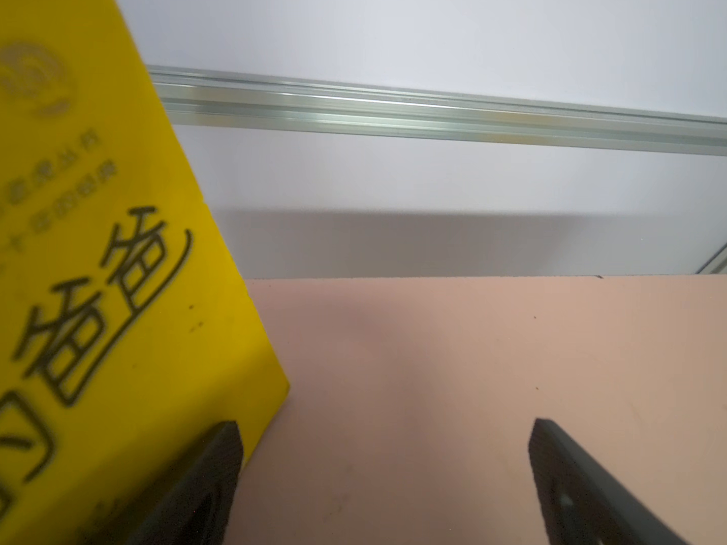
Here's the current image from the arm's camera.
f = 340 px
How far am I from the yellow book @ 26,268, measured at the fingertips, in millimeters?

Approximately 84 millimeters

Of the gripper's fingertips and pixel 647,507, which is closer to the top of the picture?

The gripper's fingertips

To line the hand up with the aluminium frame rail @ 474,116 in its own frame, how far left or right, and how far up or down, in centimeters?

Right 8.3 centimeters; up 4.7 centimeters

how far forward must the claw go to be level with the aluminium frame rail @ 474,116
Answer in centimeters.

Approximately 26.3 centimeters

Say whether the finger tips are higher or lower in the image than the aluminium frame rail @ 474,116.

Lower

